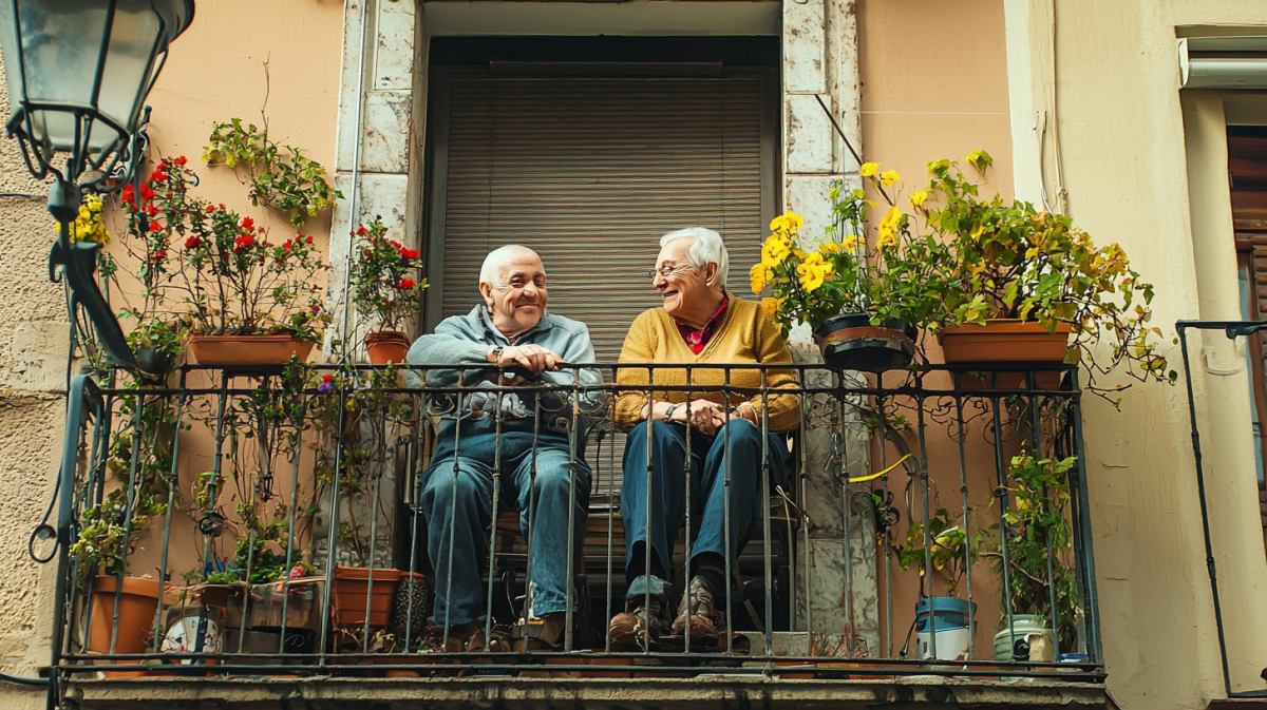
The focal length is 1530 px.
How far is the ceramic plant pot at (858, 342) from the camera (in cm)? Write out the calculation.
Edges: (813, 336), (914, 345)
Physical size: about 32.4 cm
Size in the image = sqrt((914 - 813)^2 + (345 - 336)^2) = 101 px
Distance = focal length * physical size / size in the image = 1530 * 32.4 / 101 = 490.8 cm
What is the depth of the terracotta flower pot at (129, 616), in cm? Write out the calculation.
Edges: (124, 576), (124, 653)
Physical size: about 24.7 cm
Size in the image = 653 - 576 = 77 px
Distance = focal length * physical size / size in the image = 1530 * 24.7 / 77 = 490.8 cm
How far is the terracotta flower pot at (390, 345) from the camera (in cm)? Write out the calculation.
Edges: (365, 343), (410, 343)
Physical size: about 15.7 cm
Size in the image = 410 - 365 = 45 px
Distance = focal length * physical size / size in the image = 1530 * 15.7 / 45 = 533.8 cm
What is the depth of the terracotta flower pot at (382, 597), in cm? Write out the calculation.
Edges: (333, 574), (407, 574)
Physical size: about 24.0 cm
Size in the image = 407 - 333 = 74 px
Distance = focal length * physical size / size in the image = 1530 * 24.0 / 74 = 496.2 cm
